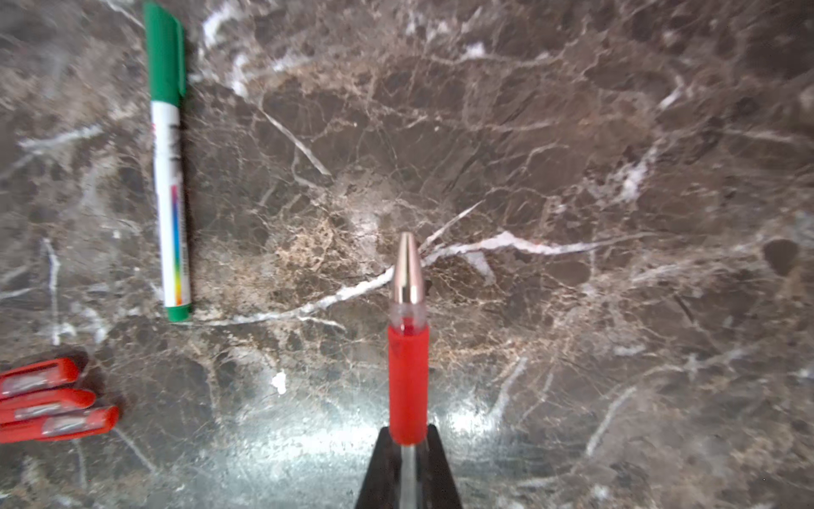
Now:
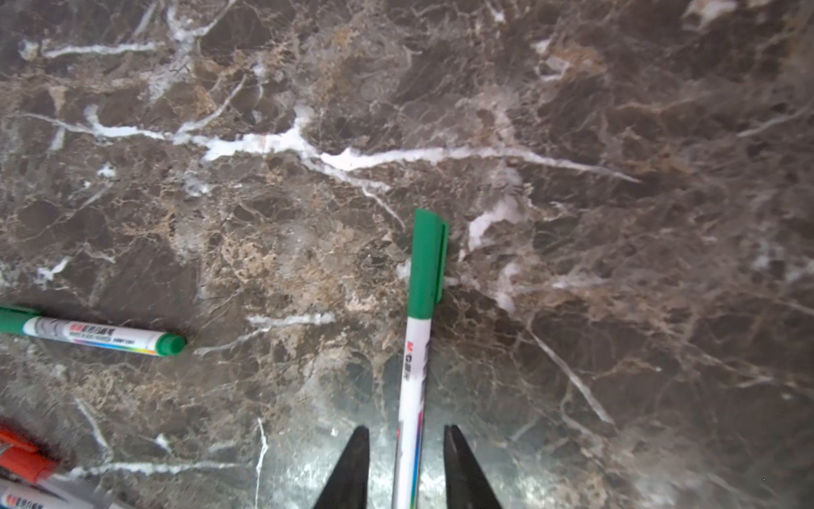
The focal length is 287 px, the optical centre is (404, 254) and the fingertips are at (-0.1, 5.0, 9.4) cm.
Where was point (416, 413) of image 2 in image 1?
[169, 186]
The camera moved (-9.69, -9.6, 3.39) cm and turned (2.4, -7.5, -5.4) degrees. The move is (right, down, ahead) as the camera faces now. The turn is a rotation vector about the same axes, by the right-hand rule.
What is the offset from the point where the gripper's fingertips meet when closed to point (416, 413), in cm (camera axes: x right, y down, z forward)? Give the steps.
Same point in image 1: (169, 186)
Lens distortion: small
Without the rotation = (169, 186) rotated by (-2.4, 7.5, 5.4) degrees = (234, 186)
Shift in y = 186 - 413 = -227 px
Pixels from centre = 186 - 254 = -68 px
Depth = (focal length * move down - pixels from centre * move ahead) / shift = (287 * (-9.6) - (-68) * 3.39) / (-227) = (-2755.2 - (-230.52)) / (-227) = -2524.68 / (-227) = 11.1 cm
Right of the camera: about 0.5 cm
Down from the camera: about 5.8 cm
From the fingertips = (right, down, depth) - fingertips = (0.5, 5.8, 11.1) - (-0.1, 5.0, 9.4) = (0.6, 0.8, 1.7) cm
If I closed now, would that point be between the fingertips? maybe
